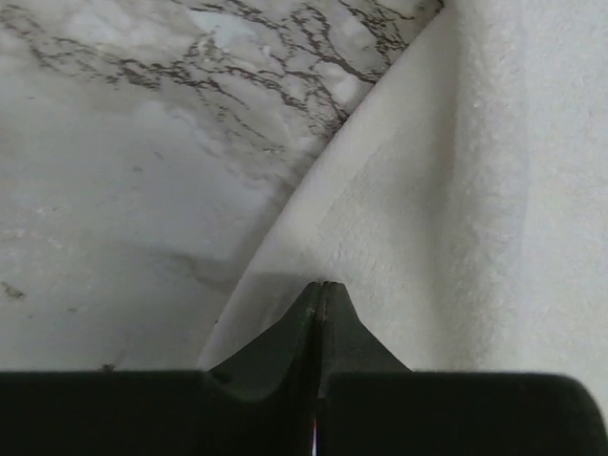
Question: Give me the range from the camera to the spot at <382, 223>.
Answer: 15.2cm

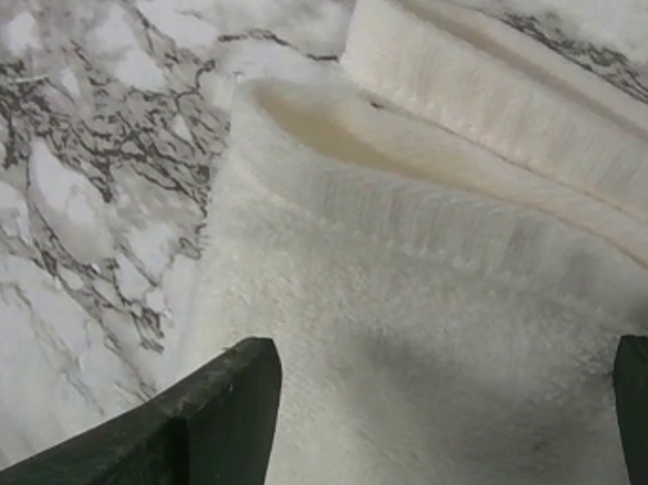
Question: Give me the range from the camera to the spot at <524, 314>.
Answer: 14.7cm

